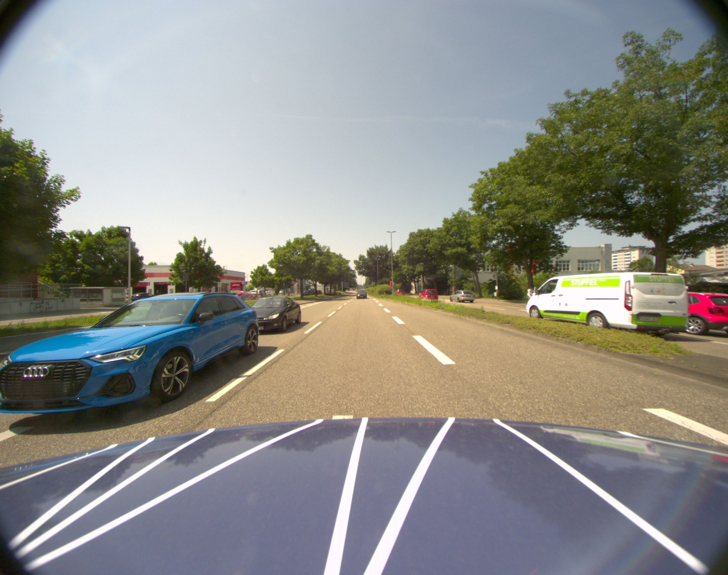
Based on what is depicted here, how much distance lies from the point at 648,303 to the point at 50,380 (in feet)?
38.1

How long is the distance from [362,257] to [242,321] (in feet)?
223

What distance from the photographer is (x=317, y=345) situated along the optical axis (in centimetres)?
785

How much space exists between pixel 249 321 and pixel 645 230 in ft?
74.2

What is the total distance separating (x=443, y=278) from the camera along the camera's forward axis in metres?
62.8

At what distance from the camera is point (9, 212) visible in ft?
27.8

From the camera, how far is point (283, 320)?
399 inches

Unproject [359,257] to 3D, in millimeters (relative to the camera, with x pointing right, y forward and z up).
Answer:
(-1812, 76372, 9899)

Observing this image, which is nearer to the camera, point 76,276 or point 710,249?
point 710,249

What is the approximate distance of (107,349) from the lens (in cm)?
340

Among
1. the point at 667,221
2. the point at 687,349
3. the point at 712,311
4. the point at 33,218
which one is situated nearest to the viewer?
the point at 712,311

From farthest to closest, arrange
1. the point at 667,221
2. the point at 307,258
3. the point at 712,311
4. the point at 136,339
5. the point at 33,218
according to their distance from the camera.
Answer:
the point at 307,258 > the point at 667,221 > the point at 33,218 > the point at 712,311 > the point at 136,339

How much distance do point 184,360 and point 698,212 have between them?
24.8 m

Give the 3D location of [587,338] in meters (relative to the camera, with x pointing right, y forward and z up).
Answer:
(5.31, 6.11, -1.15)

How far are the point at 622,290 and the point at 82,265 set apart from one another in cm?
4117

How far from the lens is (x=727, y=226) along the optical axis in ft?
43.9

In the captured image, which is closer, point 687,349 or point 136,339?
point 136,339

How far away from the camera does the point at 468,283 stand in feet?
196

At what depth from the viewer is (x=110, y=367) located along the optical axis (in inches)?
121

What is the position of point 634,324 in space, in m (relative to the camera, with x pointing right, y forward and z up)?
(7.36, 7.00, -0.95)

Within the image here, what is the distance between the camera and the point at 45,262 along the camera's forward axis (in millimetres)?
9741

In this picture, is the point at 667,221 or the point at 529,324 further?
the point at 667,221

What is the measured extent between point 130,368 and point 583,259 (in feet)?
296
